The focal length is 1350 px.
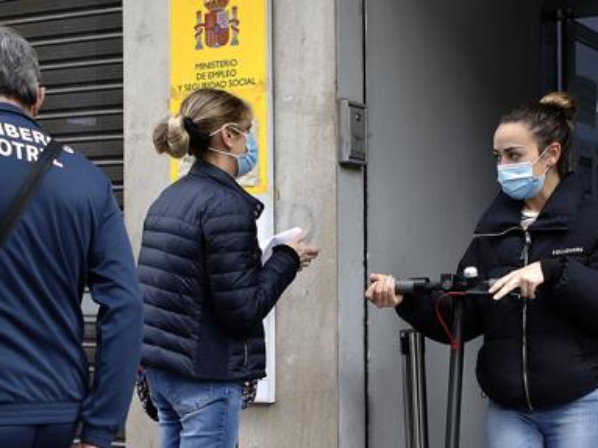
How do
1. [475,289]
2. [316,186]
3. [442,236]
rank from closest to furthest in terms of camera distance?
[475,289] → [316,186] → [442,236]

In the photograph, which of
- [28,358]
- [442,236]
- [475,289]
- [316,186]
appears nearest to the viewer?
[28,358]

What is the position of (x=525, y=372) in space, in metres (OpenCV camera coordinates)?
(0.73, 0.48, 4.29)

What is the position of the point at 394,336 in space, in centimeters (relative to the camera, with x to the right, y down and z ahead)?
(42, 50, 595)

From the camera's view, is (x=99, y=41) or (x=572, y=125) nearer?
(x=572, y=125)

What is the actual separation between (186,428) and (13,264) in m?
1.58

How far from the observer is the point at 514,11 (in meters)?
7.39

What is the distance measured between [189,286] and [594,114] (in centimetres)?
416

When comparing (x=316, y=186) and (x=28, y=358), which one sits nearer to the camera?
(x=28, y=358)

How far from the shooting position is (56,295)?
11.2 ft

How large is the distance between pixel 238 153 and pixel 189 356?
75 centimetres

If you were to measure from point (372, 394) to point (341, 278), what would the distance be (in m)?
0.54

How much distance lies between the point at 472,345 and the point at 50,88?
2.43 metres

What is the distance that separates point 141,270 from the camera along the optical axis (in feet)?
15.6

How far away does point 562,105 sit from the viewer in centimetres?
464

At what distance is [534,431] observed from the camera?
4.38m

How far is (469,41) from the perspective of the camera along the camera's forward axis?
6794mm

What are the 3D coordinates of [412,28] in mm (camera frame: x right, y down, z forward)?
(514, -870, 6131)

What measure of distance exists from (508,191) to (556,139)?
0.76ft

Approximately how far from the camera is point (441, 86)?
6467 millimetres

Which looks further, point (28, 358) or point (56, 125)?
point (56, 125)

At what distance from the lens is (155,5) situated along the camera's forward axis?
5.89 metres

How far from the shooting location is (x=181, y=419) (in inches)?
188
